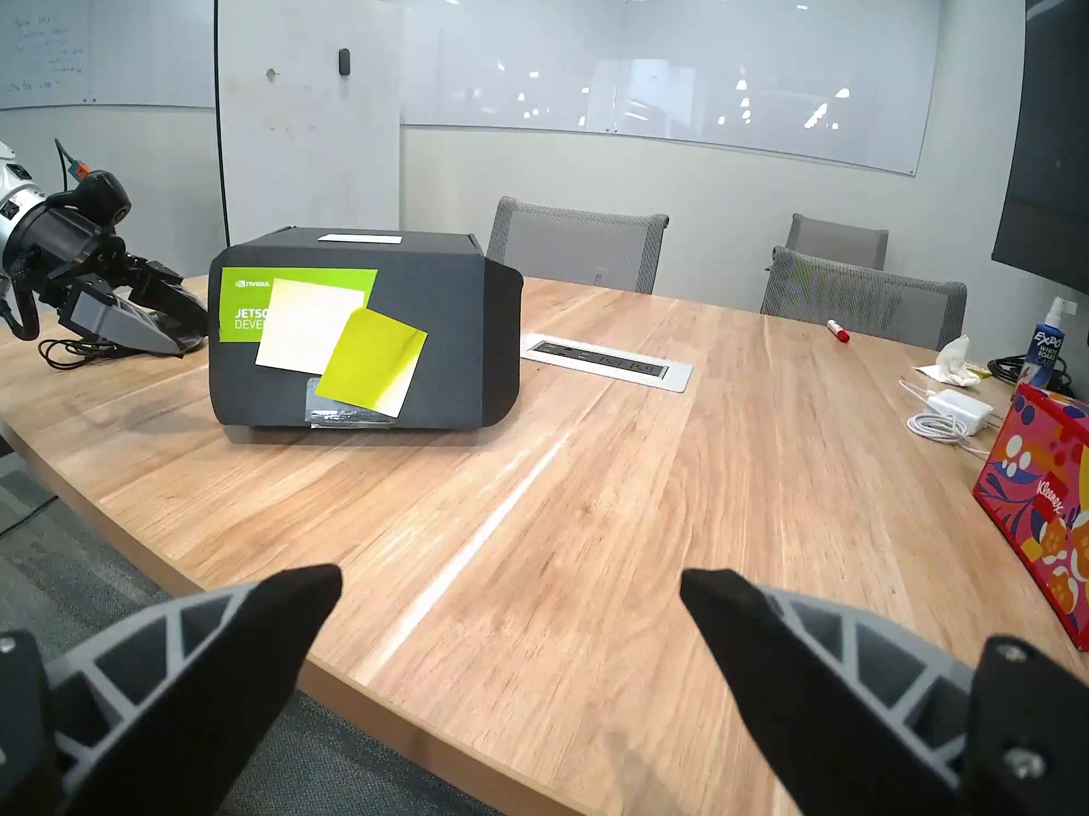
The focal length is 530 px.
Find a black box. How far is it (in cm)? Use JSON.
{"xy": [436, 283], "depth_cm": 45.1}
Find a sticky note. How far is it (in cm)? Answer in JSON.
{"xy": [372, 362], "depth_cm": 45.2}
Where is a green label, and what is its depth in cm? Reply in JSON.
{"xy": [246, 287], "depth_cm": 43.4}
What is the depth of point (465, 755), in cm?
22.3
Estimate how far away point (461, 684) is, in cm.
25.4
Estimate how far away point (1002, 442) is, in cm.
42.2
